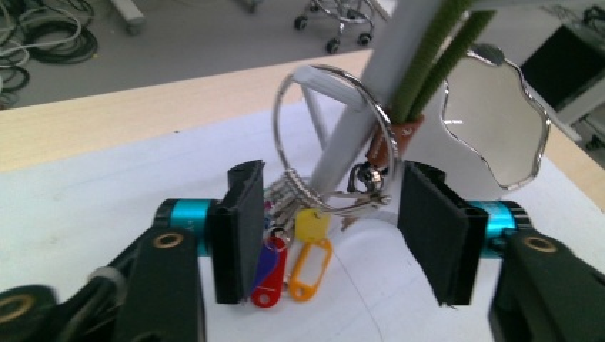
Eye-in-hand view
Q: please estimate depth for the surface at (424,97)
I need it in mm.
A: Roughly 137 mm.
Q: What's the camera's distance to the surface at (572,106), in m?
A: The depth is 1.642 m.
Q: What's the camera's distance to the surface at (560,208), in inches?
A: I'd say 13.5 in.
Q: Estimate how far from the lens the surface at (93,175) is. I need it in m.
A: Close to 0.234 m.
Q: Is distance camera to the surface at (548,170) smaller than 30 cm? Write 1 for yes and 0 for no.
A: 0
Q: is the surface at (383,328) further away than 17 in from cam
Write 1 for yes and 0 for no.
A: 0
